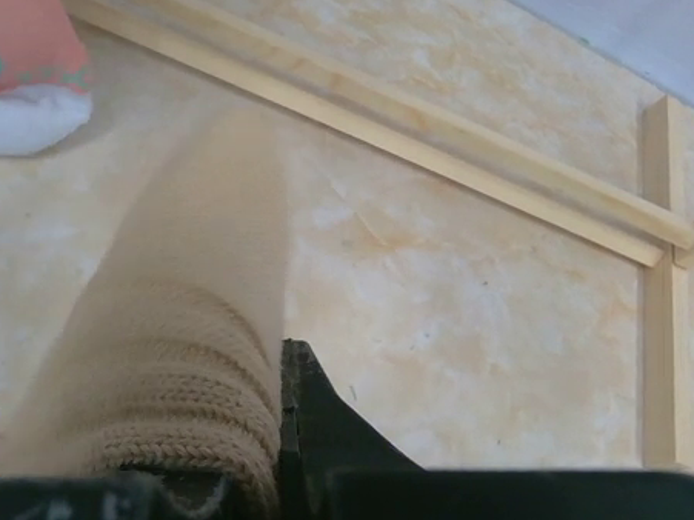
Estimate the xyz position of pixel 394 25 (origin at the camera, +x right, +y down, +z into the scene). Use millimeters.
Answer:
(32, -160, 458)

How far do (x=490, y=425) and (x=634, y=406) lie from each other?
0.100 m

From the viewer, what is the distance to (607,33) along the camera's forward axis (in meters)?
0.551

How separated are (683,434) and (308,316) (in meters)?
0.217

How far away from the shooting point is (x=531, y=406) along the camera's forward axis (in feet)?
1.217

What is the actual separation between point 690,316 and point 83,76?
392mm

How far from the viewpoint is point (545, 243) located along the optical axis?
16.71 inches

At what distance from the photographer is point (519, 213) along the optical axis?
42.7 centimetres

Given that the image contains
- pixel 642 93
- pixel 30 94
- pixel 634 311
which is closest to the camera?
pixel 30 94

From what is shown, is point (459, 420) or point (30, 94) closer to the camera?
point (30, 94)

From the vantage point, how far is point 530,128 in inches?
18.28

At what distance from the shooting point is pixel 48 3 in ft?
0.852

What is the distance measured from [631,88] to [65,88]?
0.420m

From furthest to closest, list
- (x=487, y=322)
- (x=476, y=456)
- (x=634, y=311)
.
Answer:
(x=634, y=311), (x=487, y=322), (x=476, y=456)

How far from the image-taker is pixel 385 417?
0.336m

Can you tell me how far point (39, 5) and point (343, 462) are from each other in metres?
0.251

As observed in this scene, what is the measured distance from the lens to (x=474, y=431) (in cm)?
35.2

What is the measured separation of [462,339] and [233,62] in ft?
0.655

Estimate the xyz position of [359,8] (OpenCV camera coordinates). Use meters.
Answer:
(0.008, -0.170, 0.452)

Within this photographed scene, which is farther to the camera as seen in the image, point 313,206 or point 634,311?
point 634,311

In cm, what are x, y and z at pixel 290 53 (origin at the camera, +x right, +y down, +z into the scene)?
(-3.1, -11.0, 35.2)

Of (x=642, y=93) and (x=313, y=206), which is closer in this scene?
(x=313, y=206)

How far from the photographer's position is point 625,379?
15.89 inches
